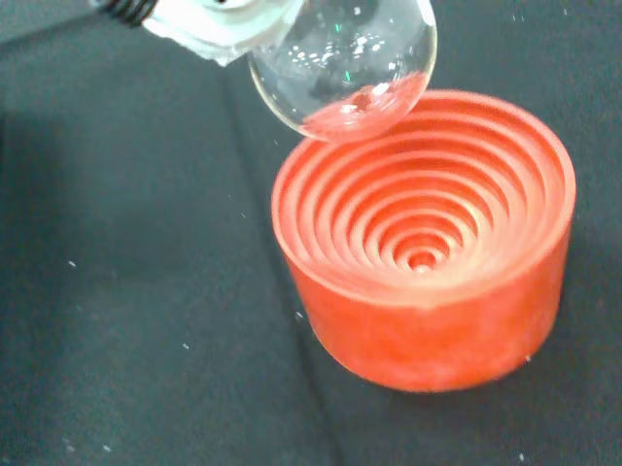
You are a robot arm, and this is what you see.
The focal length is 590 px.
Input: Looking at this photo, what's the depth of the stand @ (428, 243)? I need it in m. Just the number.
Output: 0.213
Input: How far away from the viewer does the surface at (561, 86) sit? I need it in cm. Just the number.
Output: 28.0
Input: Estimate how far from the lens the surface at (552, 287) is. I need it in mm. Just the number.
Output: 182
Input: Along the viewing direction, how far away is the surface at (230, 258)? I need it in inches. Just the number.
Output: 9.8
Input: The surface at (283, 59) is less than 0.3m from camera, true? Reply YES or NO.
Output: YES
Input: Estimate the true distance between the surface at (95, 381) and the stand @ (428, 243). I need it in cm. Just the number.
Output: 13.3
